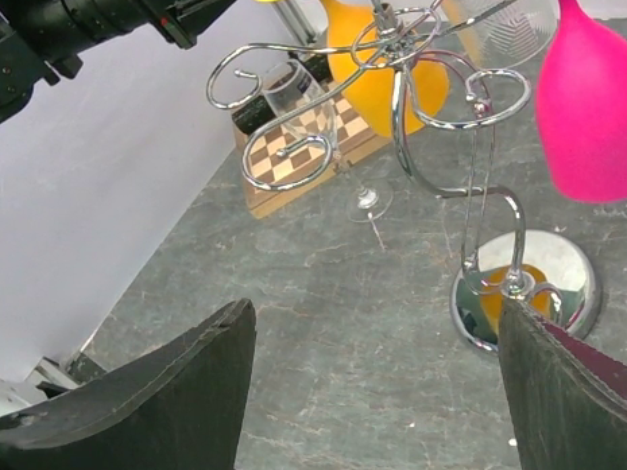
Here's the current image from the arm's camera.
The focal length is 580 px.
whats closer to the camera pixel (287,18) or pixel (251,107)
Between pixel (287,18) and pixel (251,107), the one that comes first in depth is pixel (251,107).
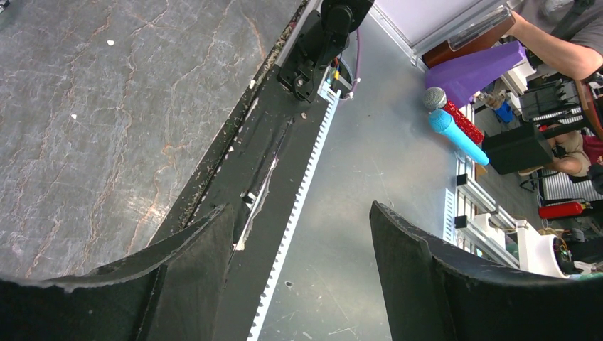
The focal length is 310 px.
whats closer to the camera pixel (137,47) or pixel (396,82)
Between pixel (137,47) and pixel (396,82), the one that comes first in depth is pixel (137,47).
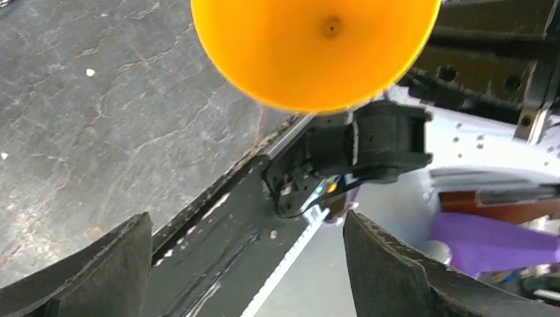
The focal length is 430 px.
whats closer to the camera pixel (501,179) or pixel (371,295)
Between pixel (501,179) and pixel (371,295), the one that comes first in depth is pixel (371,295).
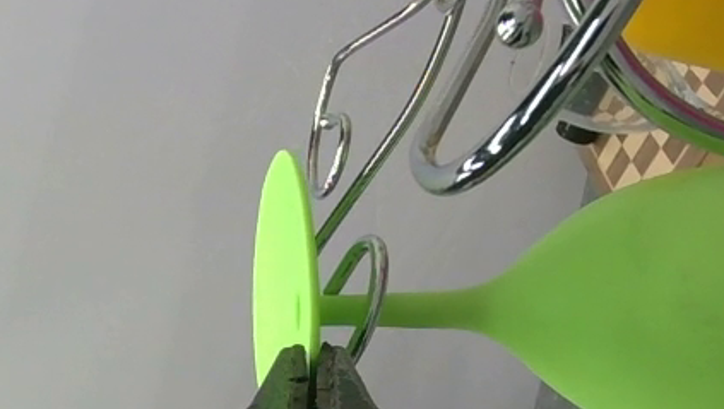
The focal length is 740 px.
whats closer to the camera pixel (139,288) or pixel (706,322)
Between pixel (139,288) and pixel (706,322), the one that comes first in depth is pixel (706,322).
